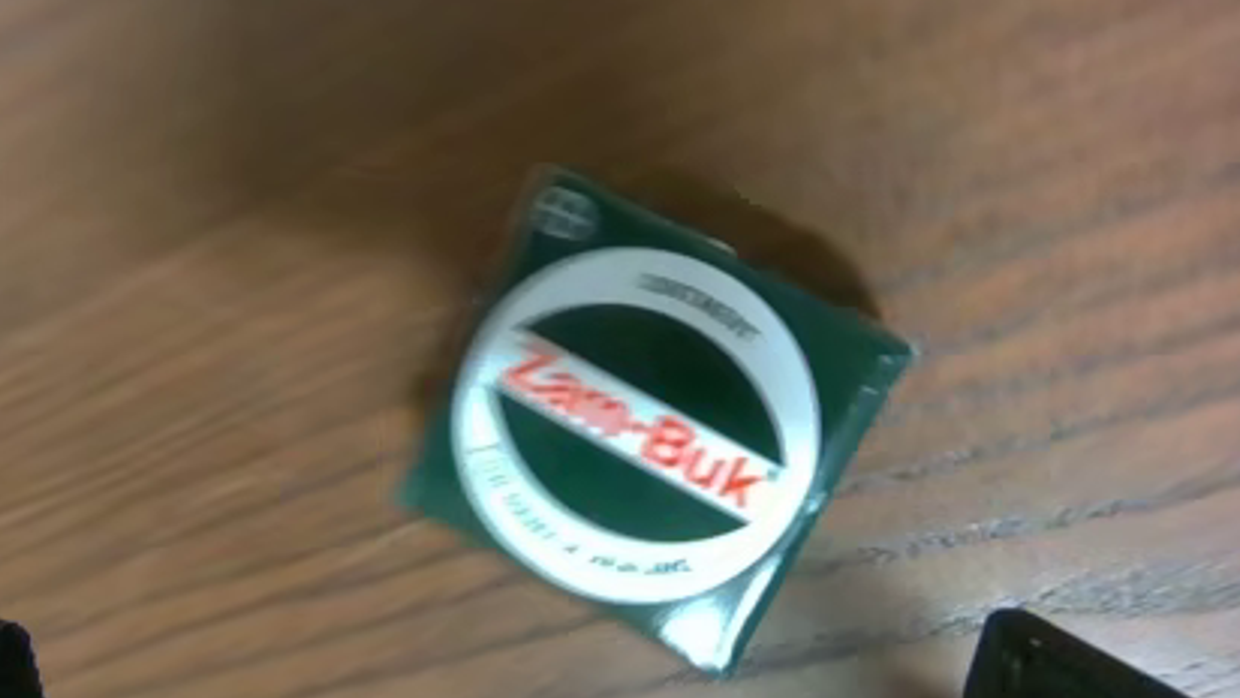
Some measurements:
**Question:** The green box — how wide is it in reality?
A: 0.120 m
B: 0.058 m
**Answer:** B

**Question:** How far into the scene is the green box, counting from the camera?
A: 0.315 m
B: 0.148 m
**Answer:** B

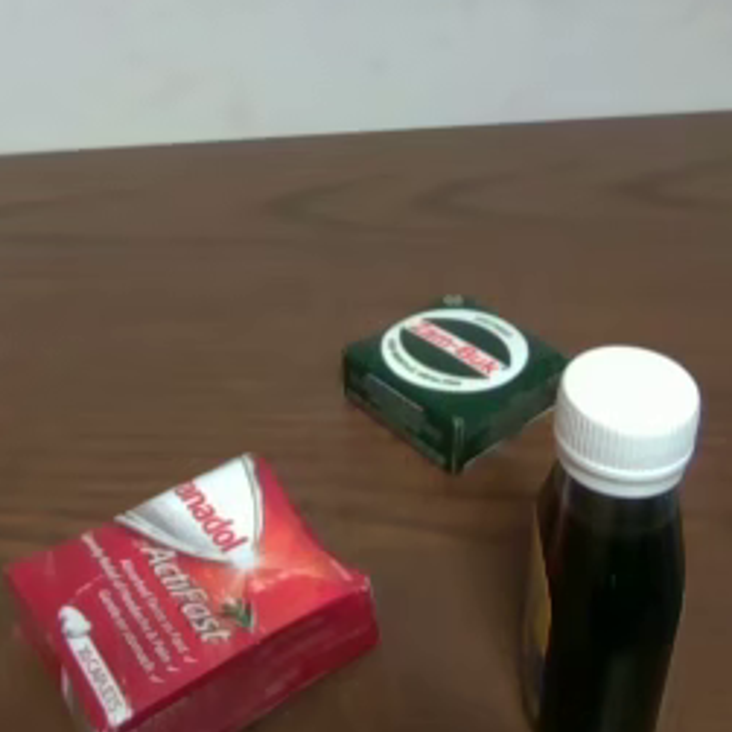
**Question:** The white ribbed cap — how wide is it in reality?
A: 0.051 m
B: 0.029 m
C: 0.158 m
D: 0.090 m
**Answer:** B

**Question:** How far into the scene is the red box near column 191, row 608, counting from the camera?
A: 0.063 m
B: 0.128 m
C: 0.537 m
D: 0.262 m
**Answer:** D

